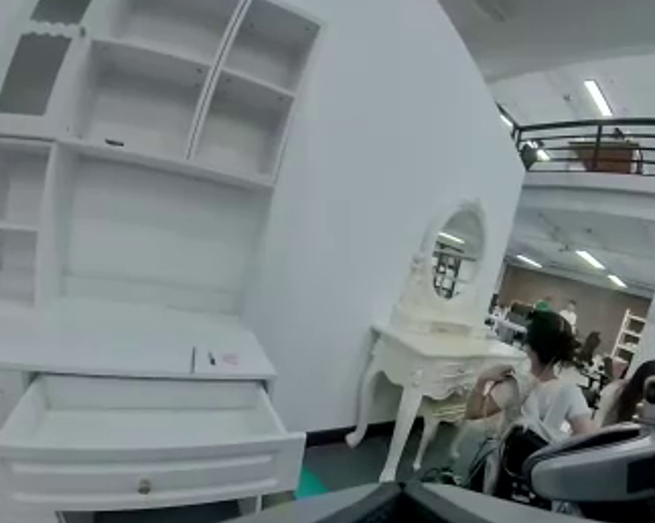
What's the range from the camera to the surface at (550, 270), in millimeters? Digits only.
4843
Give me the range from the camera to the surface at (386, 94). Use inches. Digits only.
57.8
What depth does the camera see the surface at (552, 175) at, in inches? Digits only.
143.3
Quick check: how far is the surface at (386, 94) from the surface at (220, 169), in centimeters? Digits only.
93.2
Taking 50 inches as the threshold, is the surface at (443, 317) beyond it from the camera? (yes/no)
Yes.
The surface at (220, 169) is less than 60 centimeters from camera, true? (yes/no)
No.
